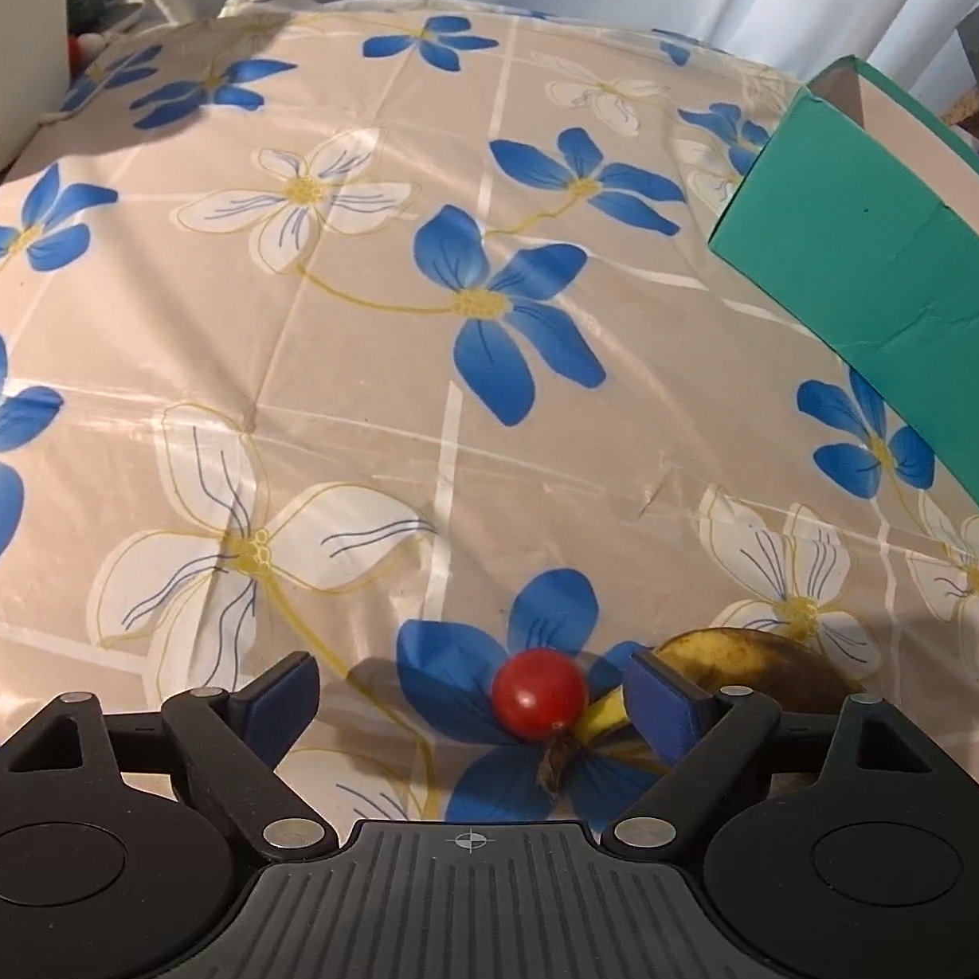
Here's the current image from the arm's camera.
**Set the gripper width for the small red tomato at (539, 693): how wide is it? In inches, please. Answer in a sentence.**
Edge to edge, the small red tomato at (539, 693) spans 1.1 in.

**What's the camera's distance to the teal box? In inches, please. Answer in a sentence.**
The camera is separated from the teal box by 7.8 in.

